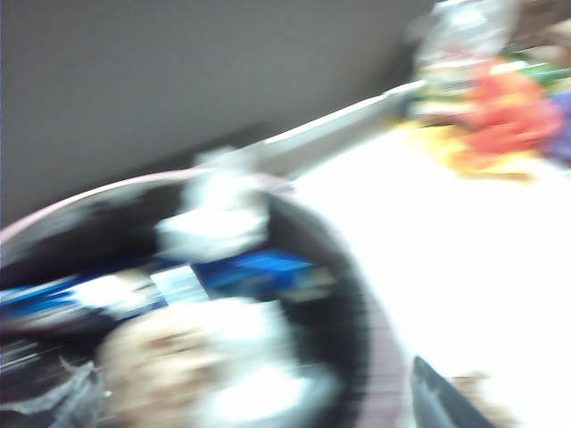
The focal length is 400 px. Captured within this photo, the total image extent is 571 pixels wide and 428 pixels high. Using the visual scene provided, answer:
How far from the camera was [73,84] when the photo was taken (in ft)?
1.561

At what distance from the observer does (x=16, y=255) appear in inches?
9.31

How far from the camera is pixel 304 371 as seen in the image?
0.227 m

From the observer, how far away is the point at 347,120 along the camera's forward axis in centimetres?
83.2

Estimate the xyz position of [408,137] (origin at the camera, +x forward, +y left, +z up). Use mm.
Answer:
(774, -219, 148)

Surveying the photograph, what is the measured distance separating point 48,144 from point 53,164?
0.030 meters

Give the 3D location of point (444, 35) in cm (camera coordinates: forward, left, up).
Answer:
(75.0, -27.9, 33.2)

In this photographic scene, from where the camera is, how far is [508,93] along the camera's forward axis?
70.1 centimetres

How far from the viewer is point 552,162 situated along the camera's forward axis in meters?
0.739

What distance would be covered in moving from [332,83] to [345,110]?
0.084m

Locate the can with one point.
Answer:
(90, 191)

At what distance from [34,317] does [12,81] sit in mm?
358

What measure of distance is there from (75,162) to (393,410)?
0.508 meters

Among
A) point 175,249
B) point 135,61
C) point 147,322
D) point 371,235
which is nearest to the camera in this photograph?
point 147,322

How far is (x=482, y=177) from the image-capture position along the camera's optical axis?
717 millimetres

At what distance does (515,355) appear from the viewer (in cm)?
48.4

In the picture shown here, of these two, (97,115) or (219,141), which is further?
(219,141)

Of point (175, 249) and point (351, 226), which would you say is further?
point (351, 226)
